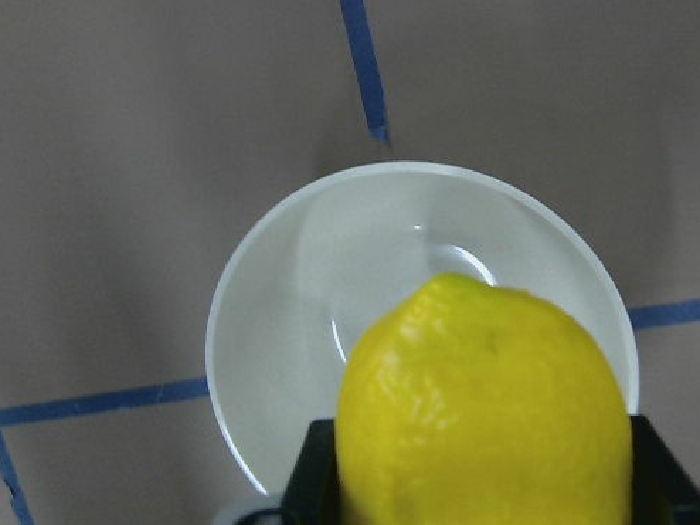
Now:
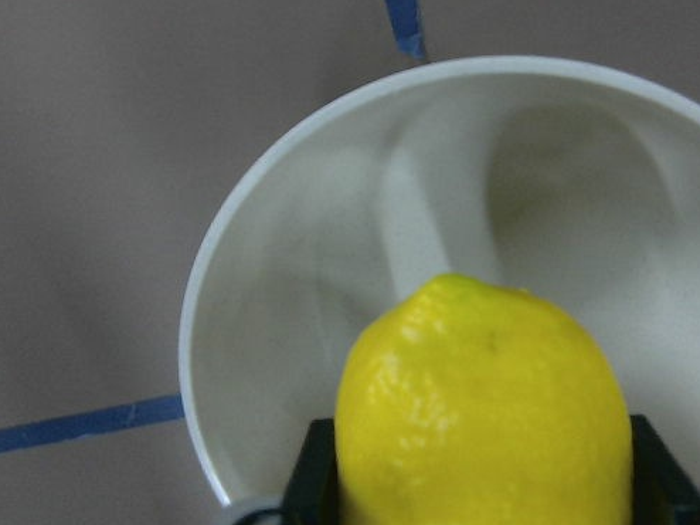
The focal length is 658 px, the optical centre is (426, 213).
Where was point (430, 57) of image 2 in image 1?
[392, 143]
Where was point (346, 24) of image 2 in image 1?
[334, 115]
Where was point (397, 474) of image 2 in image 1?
moved
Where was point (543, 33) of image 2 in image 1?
[471, 130]
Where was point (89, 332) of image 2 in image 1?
[134, 328]
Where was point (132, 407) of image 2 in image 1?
[161, 388]
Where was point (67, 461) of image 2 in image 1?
[108, 428]
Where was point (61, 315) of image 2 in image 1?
[114, 314]
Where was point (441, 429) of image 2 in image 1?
moved
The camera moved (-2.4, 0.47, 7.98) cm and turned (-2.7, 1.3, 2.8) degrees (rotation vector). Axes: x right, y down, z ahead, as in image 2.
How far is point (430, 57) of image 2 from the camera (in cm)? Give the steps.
In image 1: (392, 143)
Lens distortion: small
Without the rotation = (392, 143) rotated by (2.7, -1.3, -2.8) degrees = (373, 113)
Shift in x = 373 - 430 = -57 px
Pixels from centre = 373 - 426 = -53 px
Depth = (focal length * move right - pixels from centre * move ahead) / shift = (658 * (-2.4) - (-53) * 7.98) / (-57) = (-1579.2 - (-422.94)) / (-57) = -1156.26 / (-57) = 20.3 cm
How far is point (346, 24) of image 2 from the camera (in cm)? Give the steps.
In image 1: (334, 115)
Lens distortion: small
Without the rotation = (334, 115) rotated by (2.7, -1.3, -2.8) degrees = (312, 88)
Shift in y = 88 - 24 = 64 px
Pixels from centre = 88 - 213 = -125 px
Depth = (focal length * move down - pixels from centre * move ahead) / shift = (658 * 0.47 - (-125) * 7.98) / 64 = (309.26 - (-997.5)) / 64 = 1306.76 / 64 = 20.4 cm
